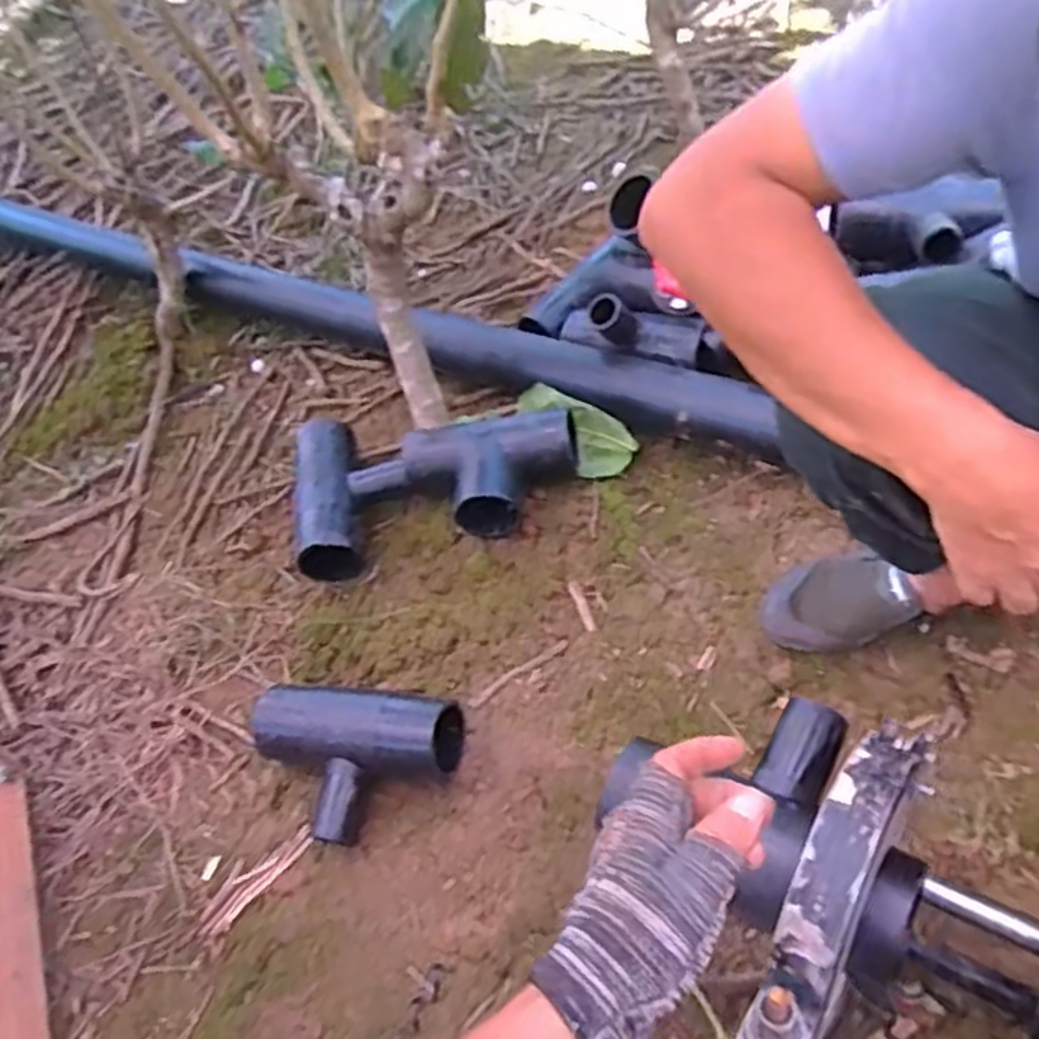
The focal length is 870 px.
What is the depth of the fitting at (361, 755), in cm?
95.9
